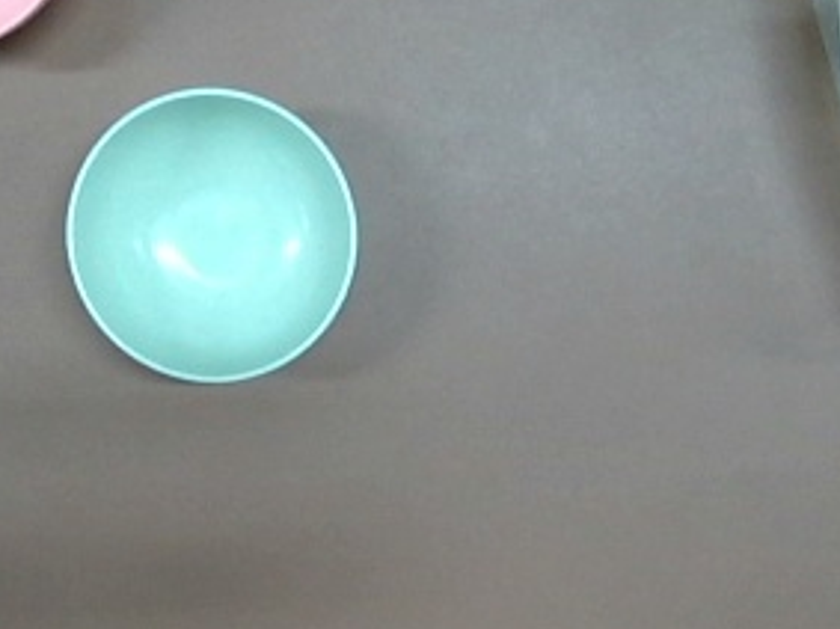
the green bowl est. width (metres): 0.140
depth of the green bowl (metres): 0.582
